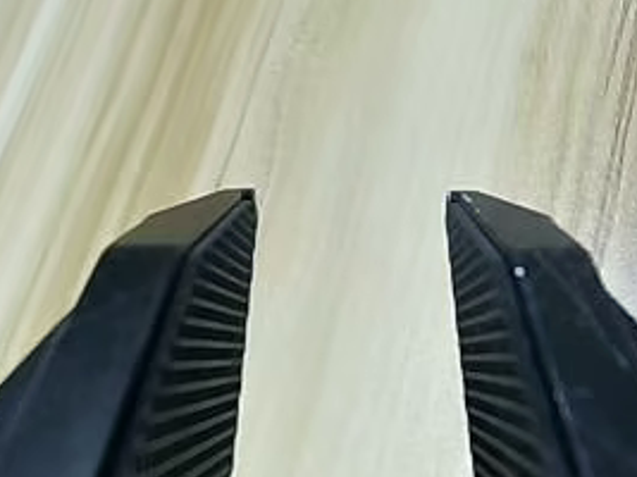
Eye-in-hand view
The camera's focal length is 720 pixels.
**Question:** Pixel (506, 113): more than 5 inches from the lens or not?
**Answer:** Yep.

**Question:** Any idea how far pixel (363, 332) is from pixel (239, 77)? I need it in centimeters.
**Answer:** Close to 10.1 centimeters.

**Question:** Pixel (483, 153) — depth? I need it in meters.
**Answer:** It's 0.168 meters away.

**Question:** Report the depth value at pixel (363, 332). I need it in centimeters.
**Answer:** Its depth is about 17.5 centimeters.

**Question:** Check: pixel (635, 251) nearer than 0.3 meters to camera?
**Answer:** Yep.

